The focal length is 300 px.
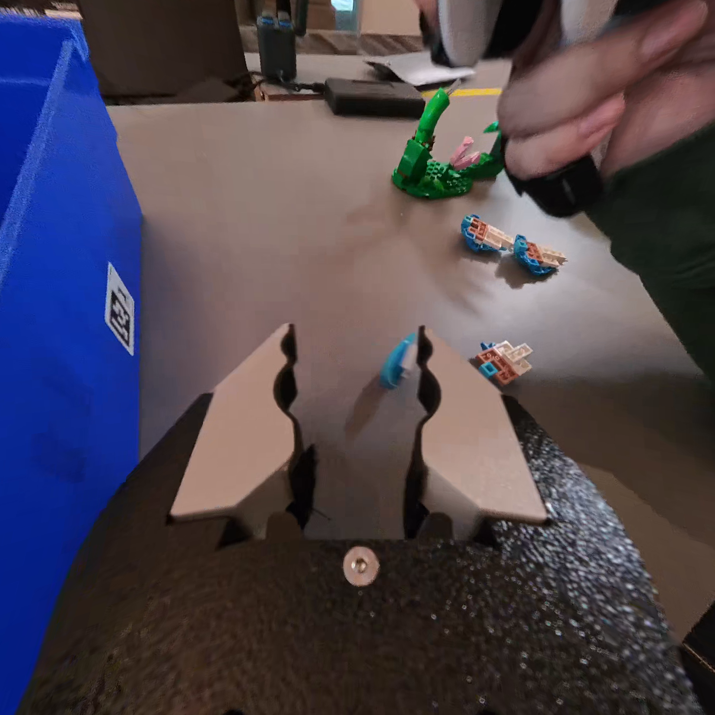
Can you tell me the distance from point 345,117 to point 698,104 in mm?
384

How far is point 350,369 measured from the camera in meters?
0.19

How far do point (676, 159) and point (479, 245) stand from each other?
153 millimetres

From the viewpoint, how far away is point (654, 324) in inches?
9.82

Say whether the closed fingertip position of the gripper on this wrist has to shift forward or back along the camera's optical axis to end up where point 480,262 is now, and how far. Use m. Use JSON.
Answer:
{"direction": "forward", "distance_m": 0.113}

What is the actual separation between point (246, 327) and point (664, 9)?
8.17 inches

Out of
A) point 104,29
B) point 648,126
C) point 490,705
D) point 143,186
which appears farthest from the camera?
point 104,29

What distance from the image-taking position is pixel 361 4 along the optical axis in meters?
2.96

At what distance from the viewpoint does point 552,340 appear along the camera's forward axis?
226 mm

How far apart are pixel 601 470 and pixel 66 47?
353 millimetres

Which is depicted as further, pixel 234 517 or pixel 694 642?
pixel 694 642

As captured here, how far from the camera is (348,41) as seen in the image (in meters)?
3.00

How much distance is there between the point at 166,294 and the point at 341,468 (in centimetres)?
16.2

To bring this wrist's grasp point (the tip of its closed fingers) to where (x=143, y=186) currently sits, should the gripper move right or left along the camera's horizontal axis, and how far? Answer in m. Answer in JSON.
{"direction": "left", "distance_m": 0.185}

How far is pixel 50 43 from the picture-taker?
0.16 m

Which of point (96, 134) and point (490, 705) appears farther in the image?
point (96, 134)

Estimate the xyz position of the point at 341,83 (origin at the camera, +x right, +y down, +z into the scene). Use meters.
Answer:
(-0.021, -0.358, 0.392)

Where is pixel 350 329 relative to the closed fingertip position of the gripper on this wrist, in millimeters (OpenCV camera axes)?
(-5, -4, 53)

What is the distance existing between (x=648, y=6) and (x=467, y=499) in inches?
5.42

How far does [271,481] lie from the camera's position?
0.220ft

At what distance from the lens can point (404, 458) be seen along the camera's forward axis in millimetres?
72

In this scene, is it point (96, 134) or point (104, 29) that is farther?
point (104, 29)

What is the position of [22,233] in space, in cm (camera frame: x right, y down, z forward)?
(-9.1, -3.4, 8.2)

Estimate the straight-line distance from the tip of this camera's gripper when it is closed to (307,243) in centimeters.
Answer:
13.1

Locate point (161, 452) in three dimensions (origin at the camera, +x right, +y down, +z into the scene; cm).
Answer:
(-4.8, 2.3, 7.3)

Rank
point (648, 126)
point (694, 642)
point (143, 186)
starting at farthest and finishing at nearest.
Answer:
point (143, 186), point (694, 642), point (648, 126)

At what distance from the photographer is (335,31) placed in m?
3.10
